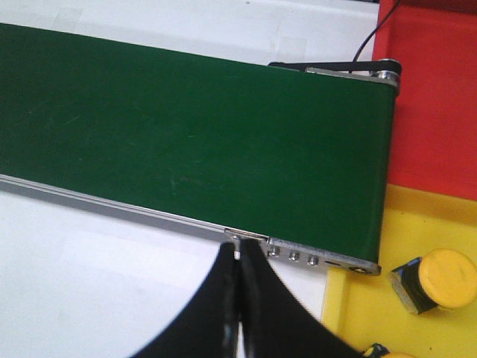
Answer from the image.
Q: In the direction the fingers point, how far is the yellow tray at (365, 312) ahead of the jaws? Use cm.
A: Around 14.9 cm forward.
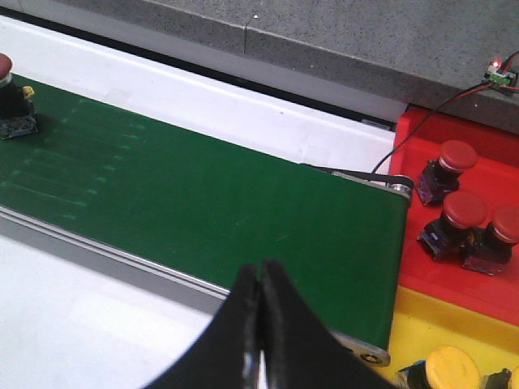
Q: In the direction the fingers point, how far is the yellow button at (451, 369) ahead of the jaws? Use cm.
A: Around 12.3 cm forward.
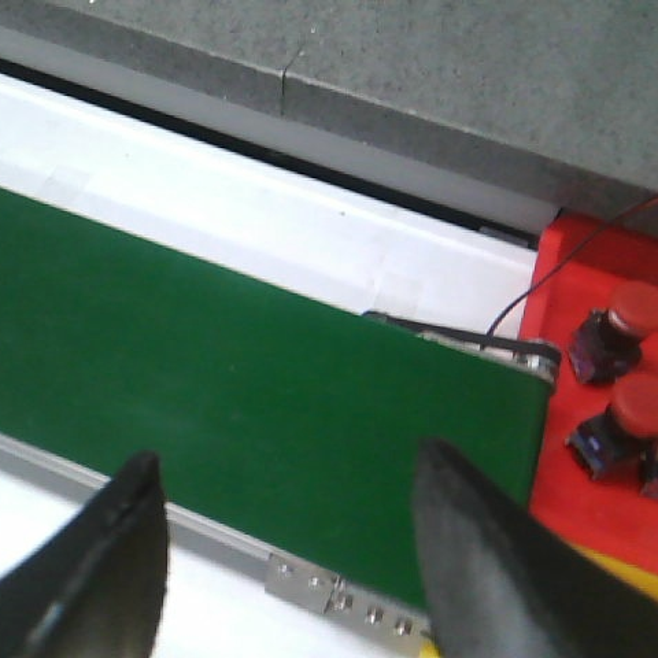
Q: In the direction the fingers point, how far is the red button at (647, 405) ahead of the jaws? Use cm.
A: Around 22.7 cm forward.
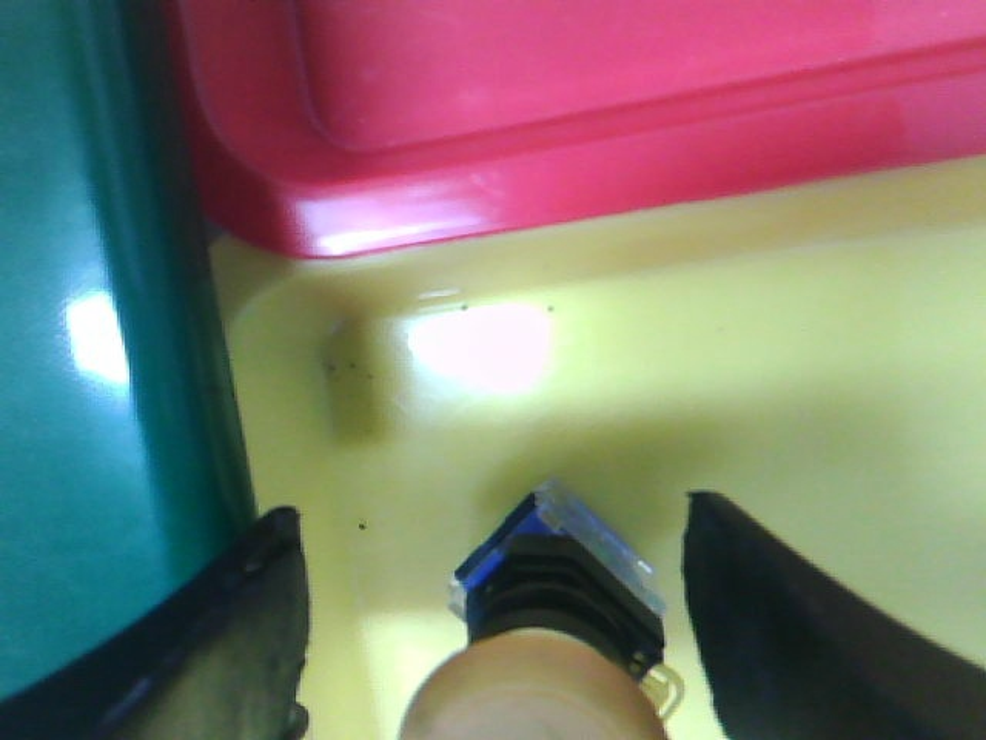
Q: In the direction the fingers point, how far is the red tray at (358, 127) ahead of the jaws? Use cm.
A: Around 8.3 cm forward.
